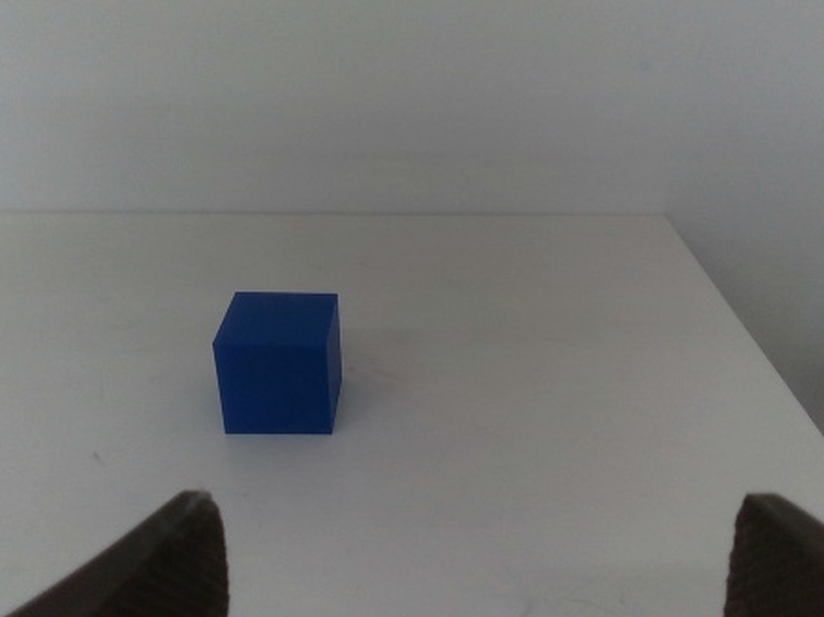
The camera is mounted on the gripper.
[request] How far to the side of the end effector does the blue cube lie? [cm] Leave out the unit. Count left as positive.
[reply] +8.2
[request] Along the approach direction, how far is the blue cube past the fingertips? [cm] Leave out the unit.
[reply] 25.3
